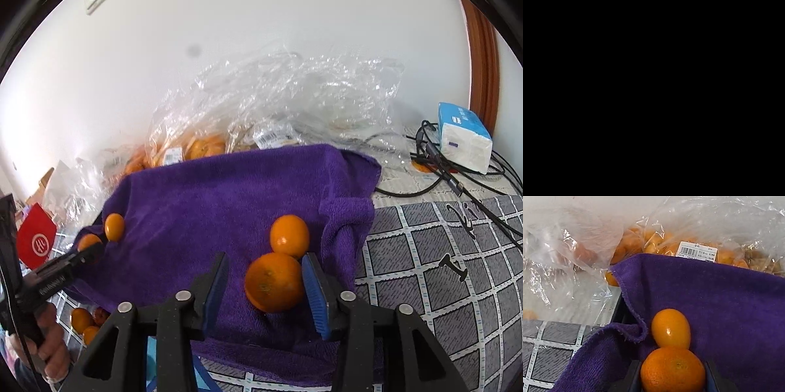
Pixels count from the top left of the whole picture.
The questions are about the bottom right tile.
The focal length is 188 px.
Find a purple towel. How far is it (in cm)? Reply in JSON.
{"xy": [752, 319], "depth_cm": 20.5}
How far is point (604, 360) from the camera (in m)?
0.110
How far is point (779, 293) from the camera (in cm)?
23.6
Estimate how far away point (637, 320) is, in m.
0.154
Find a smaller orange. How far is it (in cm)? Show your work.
Position in the image: (671, 329)
Endpoints: (651, 326), (690, 330)
Span in the image = √((690 − 651)² + (330 − 326)²) = 39 px
Physical span ≈ 3.2 cm
Depth = focal length × physical span ÷ span in the image = 188 × 3.2 ÷ 39 = 15.4 cm
